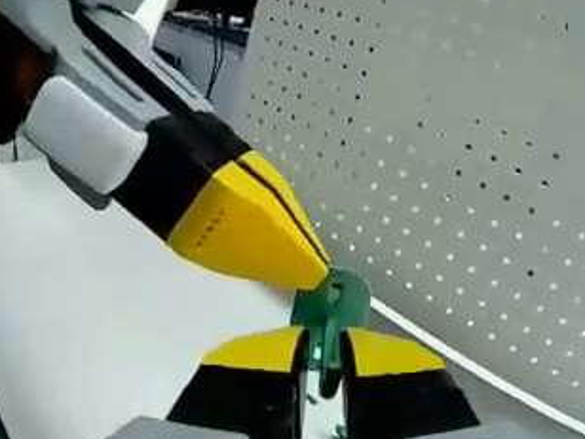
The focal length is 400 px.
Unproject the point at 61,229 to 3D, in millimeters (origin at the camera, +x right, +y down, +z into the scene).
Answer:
(-259, 22, 402)

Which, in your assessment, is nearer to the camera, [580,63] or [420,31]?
[580,63]

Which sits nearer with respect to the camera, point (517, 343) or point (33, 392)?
point (33, 392)

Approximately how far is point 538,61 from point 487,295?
0.699ft

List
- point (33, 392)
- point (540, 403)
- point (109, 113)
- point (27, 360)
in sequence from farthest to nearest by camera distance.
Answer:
point (540, 403)
point (27, 360)
point (33, 392)
point (109, 113)

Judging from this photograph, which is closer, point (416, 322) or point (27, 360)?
point (27, 360)

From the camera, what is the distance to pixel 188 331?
34.3 cm

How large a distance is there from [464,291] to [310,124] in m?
0.24

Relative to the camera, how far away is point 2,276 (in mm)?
313

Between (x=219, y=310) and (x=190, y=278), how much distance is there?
0.05 meters

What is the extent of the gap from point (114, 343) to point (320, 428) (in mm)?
177

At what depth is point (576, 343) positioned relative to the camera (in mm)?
286

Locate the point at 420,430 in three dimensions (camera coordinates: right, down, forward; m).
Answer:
(0.022, 0.040, 0.064)

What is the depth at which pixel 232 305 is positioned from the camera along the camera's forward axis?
388 mm

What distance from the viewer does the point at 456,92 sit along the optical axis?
31.8cm

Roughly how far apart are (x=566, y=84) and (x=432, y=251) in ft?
0.65

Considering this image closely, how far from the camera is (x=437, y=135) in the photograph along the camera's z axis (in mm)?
340

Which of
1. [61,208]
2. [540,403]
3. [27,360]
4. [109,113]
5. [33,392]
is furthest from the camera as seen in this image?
[61,208]

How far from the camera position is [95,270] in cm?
37.0

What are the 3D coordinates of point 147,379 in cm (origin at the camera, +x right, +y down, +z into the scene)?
(-11.4, 13.1, 28.7)

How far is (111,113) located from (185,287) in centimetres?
32.5

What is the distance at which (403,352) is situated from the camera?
0.09 metres

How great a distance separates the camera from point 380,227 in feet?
1.33
